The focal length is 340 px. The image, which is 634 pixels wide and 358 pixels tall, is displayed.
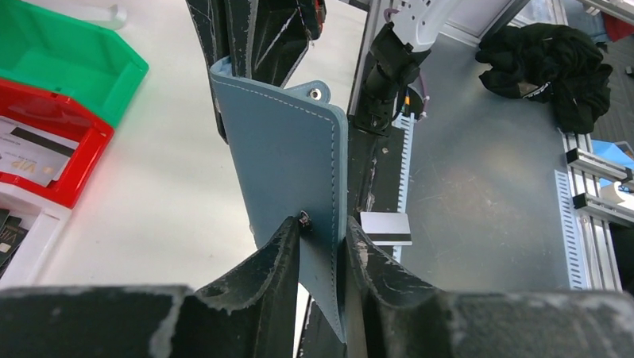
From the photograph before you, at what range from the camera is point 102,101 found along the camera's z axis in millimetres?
514

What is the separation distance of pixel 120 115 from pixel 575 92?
36.03 inches

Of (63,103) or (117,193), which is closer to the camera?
(63,103)

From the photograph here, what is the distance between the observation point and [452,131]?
2.237 feet

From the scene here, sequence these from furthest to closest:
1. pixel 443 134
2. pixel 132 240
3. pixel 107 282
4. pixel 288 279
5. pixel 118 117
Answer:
pixel 443 134 > pixel 118 117 > pixel 132 240 > pixel 107 282 > pixel 288 279

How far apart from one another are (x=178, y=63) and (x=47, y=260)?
34.5 cm

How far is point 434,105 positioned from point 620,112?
2691 mm

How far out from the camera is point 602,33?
1190mm

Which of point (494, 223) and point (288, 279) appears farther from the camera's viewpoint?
point (494, 223)

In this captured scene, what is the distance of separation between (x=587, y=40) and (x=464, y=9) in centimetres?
28.2

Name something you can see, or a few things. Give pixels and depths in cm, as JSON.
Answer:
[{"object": "red bin", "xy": [81, 176], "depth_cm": 43.0}, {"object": "card holder", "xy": [288, 152], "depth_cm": 13.0}]

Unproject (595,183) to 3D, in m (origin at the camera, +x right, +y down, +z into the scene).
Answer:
(0.613, 0.010, 0.734)

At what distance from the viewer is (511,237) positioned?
61.1cm

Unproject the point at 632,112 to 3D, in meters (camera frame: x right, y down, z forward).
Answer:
(2.367, -0.502, 2.504)

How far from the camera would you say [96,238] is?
1.430ft

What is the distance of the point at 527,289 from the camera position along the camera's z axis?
0.57 meters

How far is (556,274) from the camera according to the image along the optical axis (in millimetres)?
604

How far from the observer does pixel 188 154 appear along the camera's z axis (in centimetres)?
51.4
